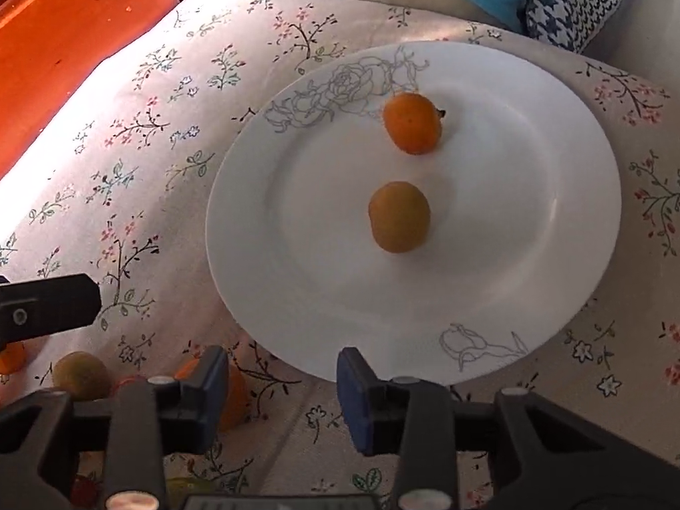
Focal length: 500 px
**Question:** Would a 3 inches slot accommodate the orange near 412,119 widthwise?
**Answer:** Yes.

